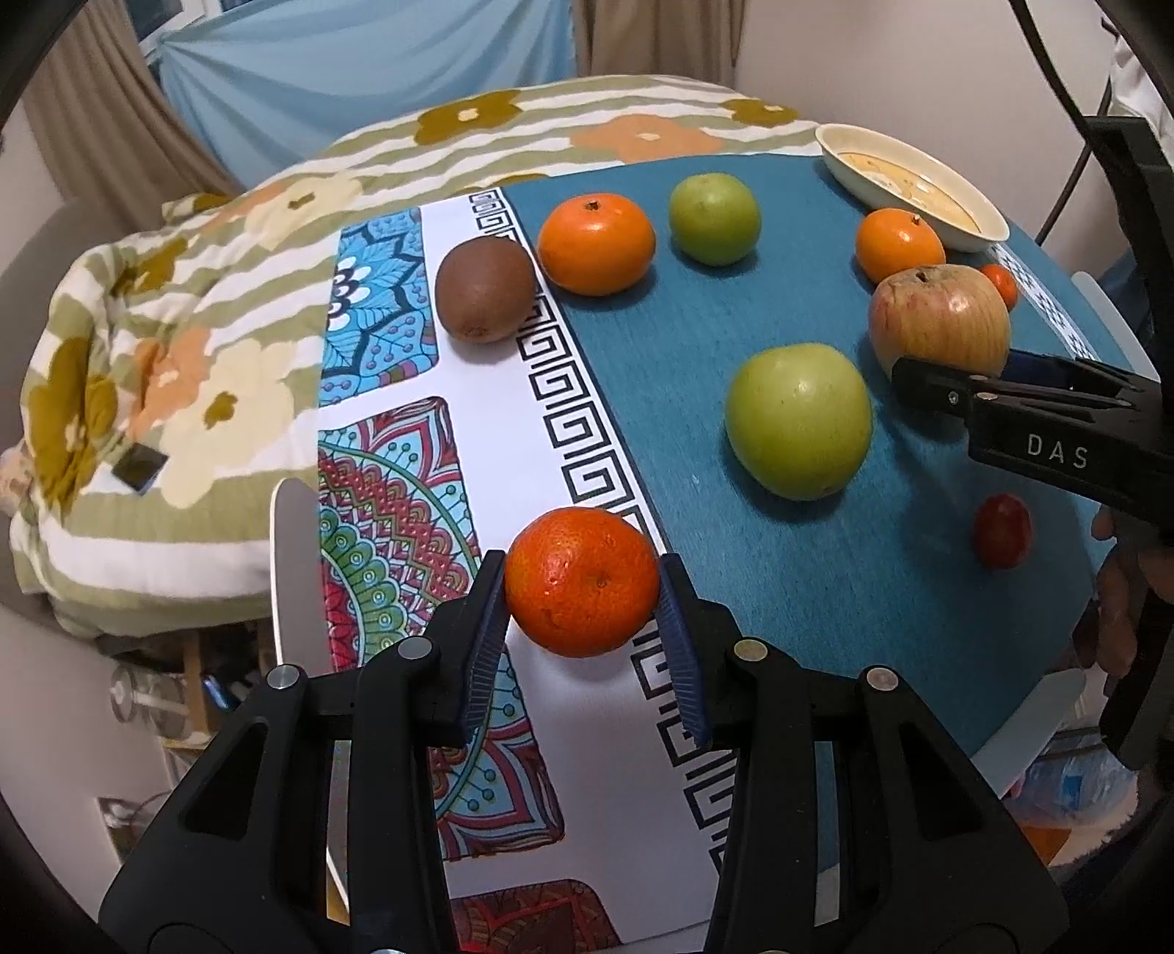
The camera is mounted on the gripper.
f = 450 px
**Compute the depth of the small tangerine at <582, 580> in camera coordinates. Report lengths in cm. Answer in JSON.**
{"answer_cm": 9.5}

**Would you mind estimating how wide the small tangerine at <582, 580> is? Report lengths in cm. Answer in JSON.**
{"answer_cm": 3.6}

